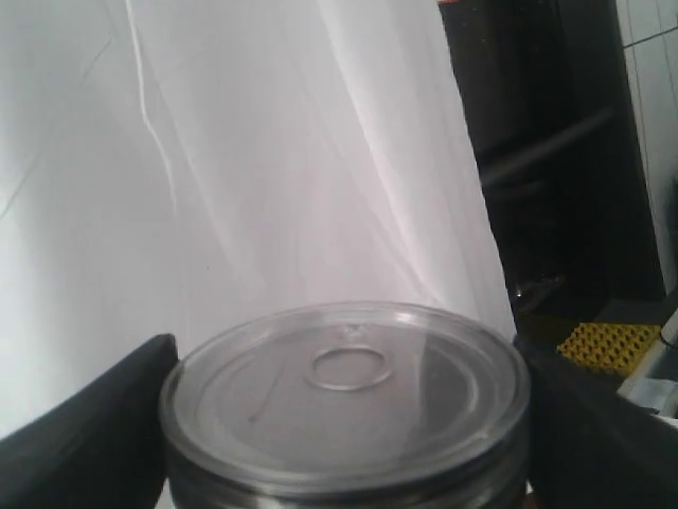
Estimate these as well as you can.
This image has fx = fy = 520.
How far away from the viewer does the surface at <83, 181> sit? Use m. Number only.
0.457

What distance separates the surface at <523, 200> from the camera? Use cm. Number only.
313.5

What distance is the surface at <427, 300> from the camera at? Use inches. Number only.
29.6

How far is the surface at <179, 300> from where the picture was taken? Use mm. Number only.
517

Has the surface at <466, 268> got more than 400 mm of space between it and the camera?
yes

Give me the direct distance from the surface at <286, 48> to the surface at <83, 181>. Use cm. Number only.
26.7

